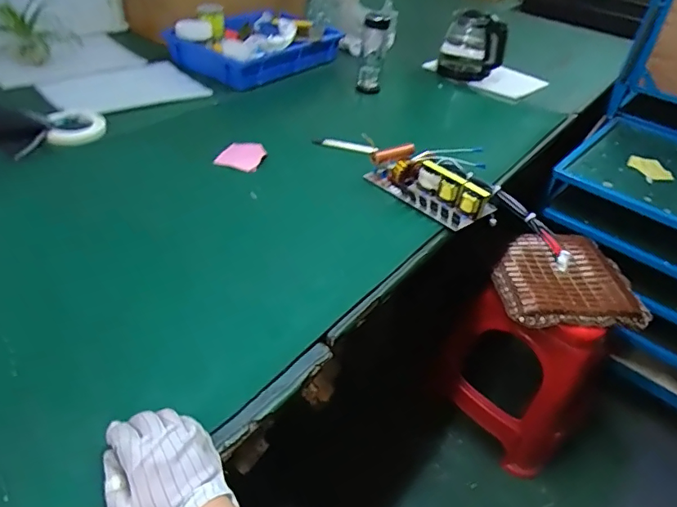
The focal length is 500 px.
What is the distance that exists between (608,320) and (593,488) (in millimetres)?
477

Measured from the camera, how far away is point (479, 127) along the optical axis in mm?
1400

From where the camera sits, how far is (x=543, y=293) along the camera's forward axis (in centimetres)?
113.5

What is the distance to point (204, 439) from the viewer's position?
0.495 metres

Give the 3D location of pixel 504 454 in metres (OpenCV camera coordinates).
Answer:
(0.430, 0.521, 1.304)

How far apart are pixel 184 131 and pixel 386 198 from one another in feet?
1.415

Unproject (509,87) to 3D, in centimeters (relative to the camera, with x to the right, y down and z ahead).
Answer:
(50.3, -48.7, 147.7)

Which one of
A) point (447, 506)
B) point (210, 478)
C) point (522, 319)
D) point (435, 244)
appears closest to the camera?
point (210, 478)

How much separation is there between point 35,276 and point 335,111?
0.860 meters

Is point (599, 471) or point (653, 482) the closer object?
point (599, 471)

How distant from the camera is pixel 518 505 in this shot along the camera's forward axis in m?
1.225

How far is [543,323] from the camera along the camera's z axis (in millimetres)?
1075

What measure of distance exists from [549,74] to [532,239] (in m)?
0.562

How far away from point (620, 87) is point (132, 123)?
152.7cm

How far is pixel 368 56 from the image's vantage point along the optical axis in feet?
4.459

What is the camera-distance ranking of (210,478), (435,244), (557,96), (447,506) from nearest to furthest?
(210,478) < (435,244) < (447,506) < (557,96)

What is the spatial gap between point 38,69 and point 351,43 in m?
0.855

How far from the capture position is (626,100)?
1.769 m

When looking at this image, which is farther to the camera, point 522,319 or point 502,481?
point 502,481

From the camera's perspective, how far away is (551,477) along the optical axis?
1.291 meters

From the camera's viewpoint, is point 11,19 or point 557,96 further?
point 557,96

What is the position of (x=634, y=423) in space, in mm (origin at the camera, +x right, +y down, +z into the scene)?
(913, 523, 1549)

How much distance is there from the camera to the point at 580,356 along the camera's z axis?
110.9cm
